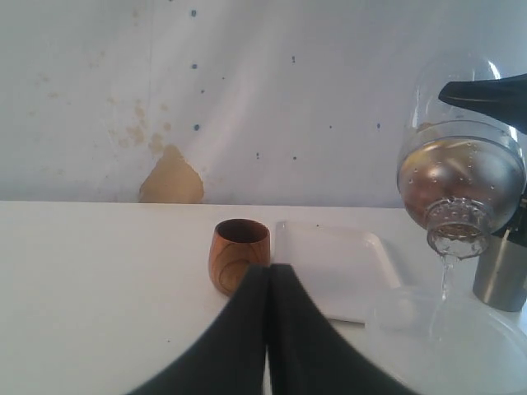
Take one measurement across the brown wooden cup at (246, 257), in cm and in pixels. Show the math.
Real span ≈ 6.1 cm
Opposite edges: (209, 257), (269, 257)
Apparent span = 269 - 209 = 60 px
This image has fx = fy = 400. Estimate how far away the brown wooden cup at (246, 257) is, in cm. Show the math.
Depth = focal length · real span / apparent span = 400 · 6.1 / 60 = 40.7 cm
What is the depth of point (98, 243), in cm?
49.7
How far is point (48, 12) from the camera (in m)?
0.522
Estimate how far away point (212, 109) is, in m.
0.600
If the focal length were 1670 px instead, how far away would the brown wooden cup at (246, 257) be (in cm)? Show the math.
Depth = focal length · real span / apparent span = 1670 · 6.1 / 60 = 169.8 cm
